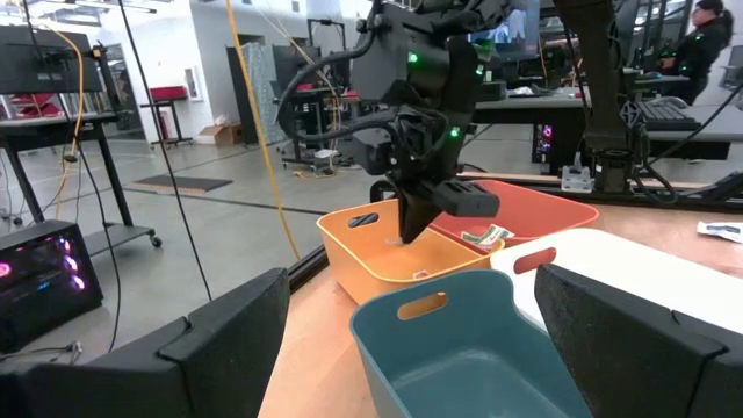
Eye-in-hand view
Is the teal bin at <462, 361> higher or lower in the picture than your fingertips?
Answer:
In the picture, the teal bin at <462, 361> appears lower than the fingertips.
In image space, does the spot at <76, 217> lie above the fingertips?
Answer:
Yes.
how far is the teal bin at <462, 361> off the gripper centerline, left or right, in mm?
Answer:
That's 68 millimetres to the right.
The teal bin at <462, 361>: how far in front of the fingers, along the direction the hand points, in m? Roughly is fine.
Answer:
0.17 metres more.
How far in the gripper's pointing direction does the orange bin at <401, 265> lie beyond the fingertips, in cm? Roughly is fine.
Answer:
It's 37 centimetres.
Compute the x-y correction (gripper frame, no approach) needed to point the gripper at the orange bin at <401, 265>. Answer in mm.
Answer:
The gripper should go 25 millimetres to the right and 189 millimetres down.
